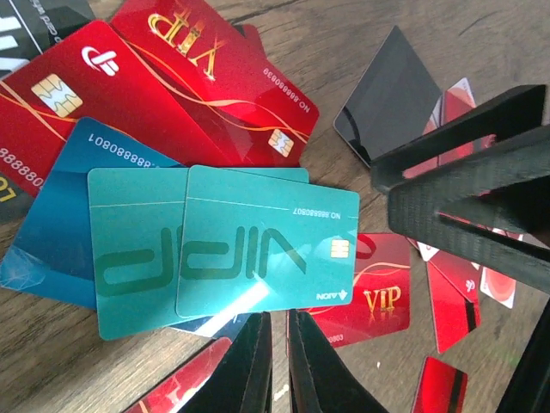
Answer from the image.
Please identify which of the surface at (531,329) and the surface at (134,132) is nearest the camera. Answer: The surface at (134,132)
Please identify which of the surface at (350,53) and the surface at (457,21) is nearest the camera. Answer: The surface at (350,53)
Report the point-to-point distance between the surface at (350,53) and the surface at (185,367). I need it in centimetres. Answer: Around 16.3 centimeters
